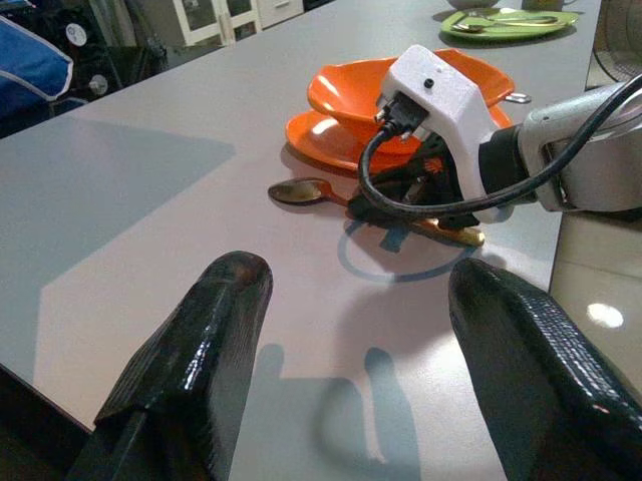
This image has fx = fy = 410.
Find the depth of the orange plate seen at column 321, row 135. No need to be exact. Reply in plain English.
It's about 0.41 meters away.
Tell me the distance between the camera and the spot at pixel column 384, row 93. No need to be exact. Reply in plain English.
Approximately 0.22 meters.
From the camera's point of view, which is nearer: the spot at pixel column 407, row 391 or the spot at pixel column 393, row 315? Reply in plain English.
The spot at pixel column 407, row 391 is the nearer one.
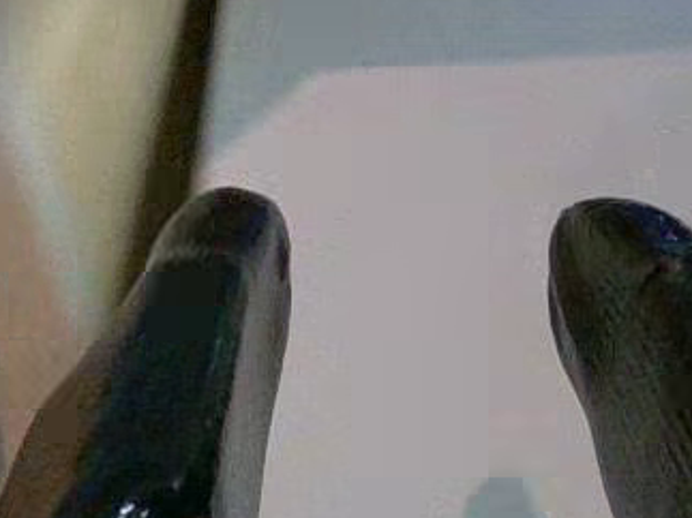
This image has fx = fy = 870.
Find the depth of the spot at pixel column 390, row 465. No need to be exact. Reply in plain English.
It's about 0.23 meters away.
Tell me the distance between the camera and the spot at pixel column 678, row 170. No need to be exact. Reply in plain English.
Approximately 0.32 meters.
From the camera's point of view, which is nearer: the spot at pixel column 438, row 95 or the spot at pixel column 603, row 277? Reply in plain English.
The spot at pixel column 603, row 277 is the nearer one.
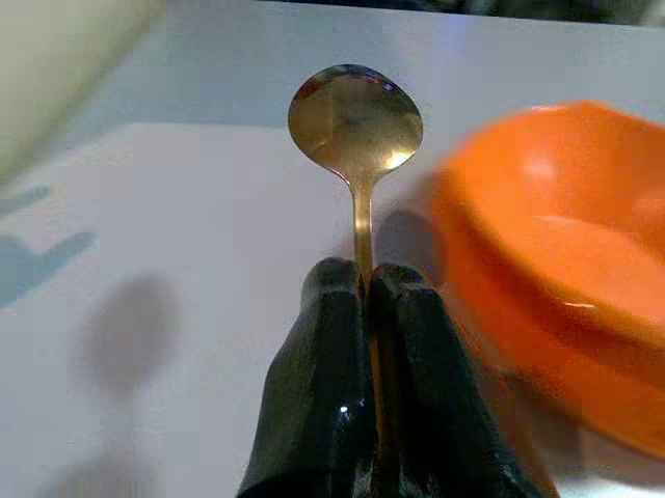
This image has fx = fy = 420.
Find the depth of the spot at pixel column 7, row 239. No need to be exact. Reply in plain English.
It's about 0.22 meters away.
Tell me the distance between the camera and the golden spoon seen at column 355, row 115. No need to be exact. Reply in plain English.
Approximately 0.13 meters.
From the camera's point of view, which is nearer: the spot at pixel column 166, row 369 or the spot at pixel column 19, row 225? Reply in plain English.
The spot at pixel column 166, row 369 is the nearer one.
